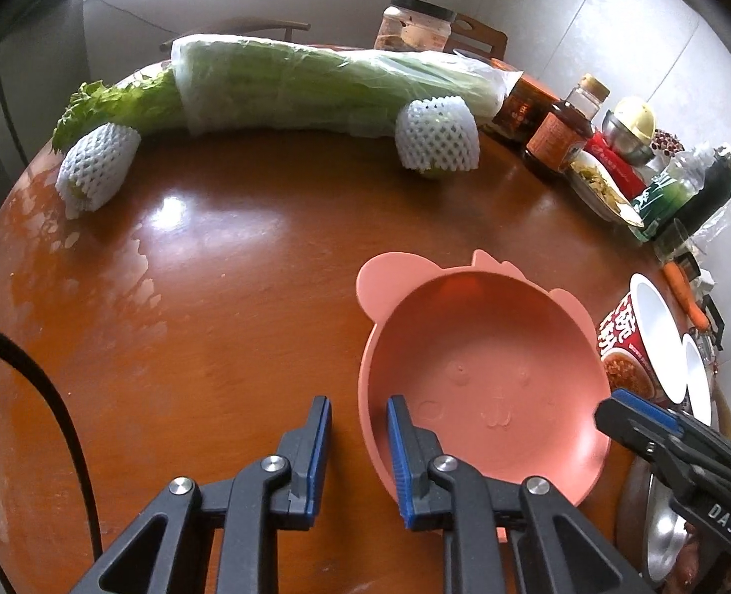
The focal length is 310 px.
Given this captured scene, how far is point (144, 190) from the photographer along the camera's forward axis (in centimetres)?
16.4

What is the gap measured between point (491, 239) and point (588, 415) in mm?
142

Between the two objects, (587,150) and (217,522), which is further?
(587,150)

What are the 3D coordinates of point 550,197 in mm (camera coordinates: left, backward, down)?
(-210, -292, -119)

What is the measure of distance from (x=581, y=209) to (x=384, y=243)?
305 millimetres

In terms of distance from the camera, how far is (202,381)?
0.394 feet

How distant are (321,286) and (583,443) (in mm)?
170

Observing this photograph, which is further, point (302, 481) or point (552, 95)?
point (552, 95)

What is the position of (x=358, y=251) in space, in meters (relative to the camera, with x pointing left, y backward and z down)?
(0.004, -0.177, -0.027)

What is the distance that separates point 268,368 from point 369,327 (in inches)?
2.13

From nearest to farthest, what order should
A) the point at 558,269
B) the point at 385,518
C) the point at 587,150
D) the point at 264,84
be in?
the point at 385,518, the point at 264,84, the point at 558,269, the point at 587,150

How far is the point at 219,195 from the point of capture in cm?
17.4

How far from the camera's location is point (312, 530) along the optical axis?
3.91 inches

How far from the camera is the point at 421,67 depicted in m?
0.21

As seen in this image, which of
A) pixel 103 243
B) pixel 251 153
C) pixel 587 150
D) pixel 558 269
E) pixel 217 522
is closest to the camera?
pixel 217 522

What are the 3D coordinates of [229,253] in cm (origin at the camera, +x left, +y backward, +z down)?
(7.4, -15.6, -2.5)

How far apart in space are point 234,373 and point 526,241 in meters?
0.24

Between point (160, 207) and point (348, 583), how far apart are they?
0.23m

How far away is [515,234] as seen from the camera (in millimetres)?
230

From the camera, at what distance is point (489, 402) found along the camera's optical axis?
0.14m

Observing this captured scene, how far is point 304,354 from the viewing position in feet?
0.46

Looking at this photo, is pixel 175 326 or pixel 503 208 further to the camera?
pixel 503 208

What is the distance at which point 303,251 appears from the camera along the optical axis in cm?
16.7
